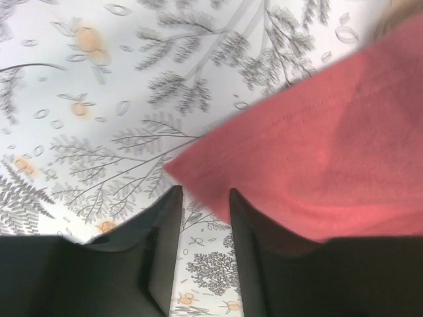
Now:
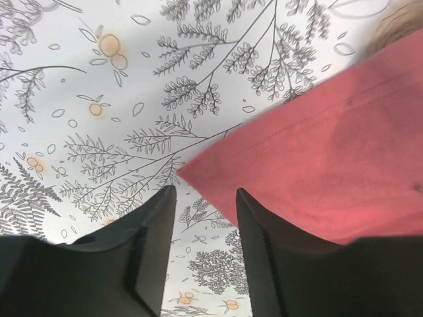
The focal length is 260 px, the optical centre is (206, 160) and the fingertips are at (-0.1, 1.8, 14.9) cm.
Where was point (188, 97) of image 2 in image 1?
[176, 94]
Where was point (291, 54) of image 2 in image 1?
[285, 42]
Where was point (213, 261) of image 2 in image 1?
[211, 263]
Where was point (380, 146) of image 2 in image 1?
[391, 141]
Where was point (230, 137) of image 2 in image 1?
[220, 129]
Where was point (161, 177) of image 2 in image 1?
[153, 179]
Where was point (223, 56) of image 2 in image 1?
[210, 47]
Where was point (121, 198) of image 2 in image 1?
[113, 200]
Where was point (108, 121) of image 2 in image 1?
[93, 122]
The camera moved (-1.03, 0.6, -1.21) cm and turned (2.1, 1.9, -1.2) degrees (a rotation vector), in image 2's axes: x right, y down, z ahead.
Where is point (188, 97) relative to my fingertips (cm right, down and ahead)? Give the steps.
Match in image 1: (176, 94)
Lens distortion: small
With the camera's turn undone = (176, 94) rotated by (-2.1, -1.9, 1.2) degrees = (169, 103)
Parallax in x = 169 - 188 = -19 px
Pixels from centre = 169 - 206 = -37 px
Depth = (focal length * move right - pixels from centre * move ahead) / parallax = (260 * (-1.03) - (-37) * (-1.21)) / (-19) = (-267.8 - 44.77) / (-19) = -312.57 / (-19) = 16.5 cm
Right of the camera = (x - centre x) * depth / focal length = (188 - 206) * 16.5 / 260 = -1.1 cm
Down from the camera = (y - centre y) * depth / focal length = (97 - 160) * 16.5 / 260 = -4.0 cm
From the fingertips = (right, down, depth) - fingertips = (-1.1, -4.0, 16.5) - (-0.1, 1.8, 14.9) = (-1.0, -5.8, 1.6) cm
Would the fingertips close on that exact spot? no
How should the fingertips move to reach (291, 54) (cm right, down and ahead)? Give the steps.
Match in image 1: (285, 42)
Lens distortion: small
With the camera's turn undone = (285, 42) rotated by (-2.1, -1.9, 1.2) degrees = (277, 56)
Parallax in x = 277 - 291 = -14 px
Pixels from centre = 277 - 206 = 71 px
Depth = (focal length * move right - pixels from centre * move ahead) / parallax = (260 * (-1.03) - 71 * (-1.21)) / (-14) = (-267.8 - (-85.91)) / (-14) = -181.89 / (-14) = 13.0 cm
Right of the camera = (x - centre x) * depth / focal length = (291 - 206) * 13.0 / 260 = 4.2 cm
Down from the camera = (y - centre y) * depth / focal length = (54 - 160) * 13.0 / 260 = -5.3 cm
From the fingertips = (right, down, depth) - fingertips = (4.2, -5.3, 13.0) - (-0.1, 1.8, 14.9) = (4.3, -7.1, -1.9) cm
Would the fingertips close on that exact spot? no
